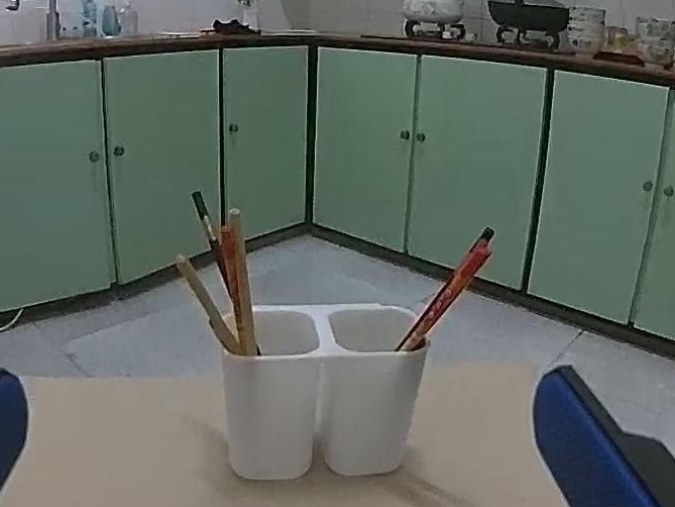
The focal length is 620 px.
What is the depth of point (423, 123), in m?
1.980
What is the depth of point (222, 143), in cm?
206.6
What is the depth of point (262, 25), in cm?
277.8
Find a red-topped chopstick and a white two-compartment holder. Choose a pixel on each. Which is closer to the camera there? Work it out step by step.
Red-topped chopstick: at (476, 255), depth: about 37.4 cm
White two-compartment holder: at (330, 373), depth: about 42.4 cm
Depths: 37.4 < 42.4
Closer: red-topped chopstick
